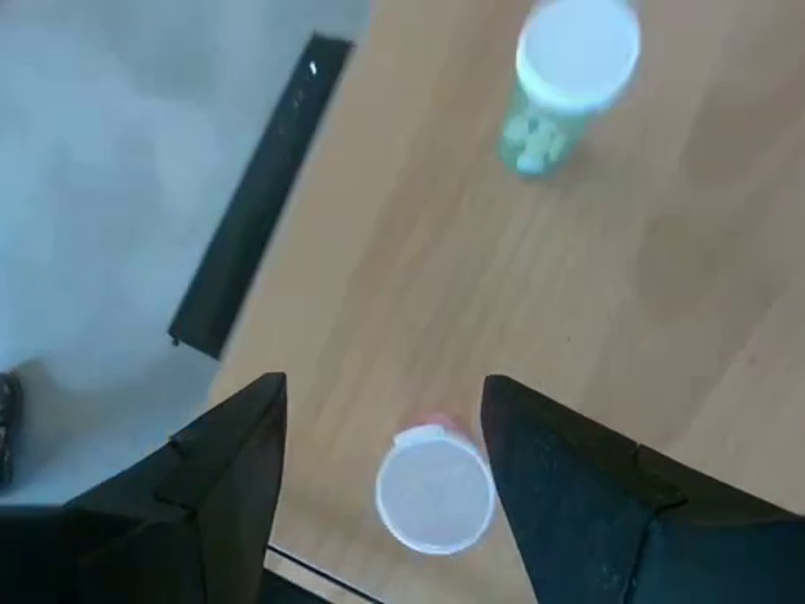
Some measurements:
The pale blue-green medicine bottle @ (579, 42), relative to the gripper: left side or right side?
Right

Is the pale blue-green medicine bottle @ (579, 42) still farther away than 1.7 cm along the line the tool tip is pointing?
Yep

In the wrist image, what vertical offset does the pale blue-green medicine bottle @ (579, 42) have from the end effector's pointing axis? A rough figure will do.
Up 7 cm

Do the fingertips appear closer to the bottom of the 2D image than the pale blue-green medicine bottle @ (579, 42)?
Yep

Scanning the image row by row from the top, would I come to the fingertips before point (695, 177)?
Nope

